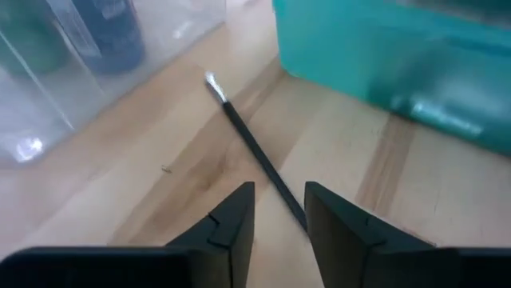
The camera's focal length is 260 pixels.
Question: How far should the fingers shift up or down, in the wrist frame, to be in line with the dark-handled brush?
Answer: 20 mm down

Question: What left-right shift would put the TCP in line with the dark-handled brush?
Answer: 9 mm to the right

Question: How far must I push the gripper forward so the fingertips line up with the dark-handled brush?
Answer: 22 mm

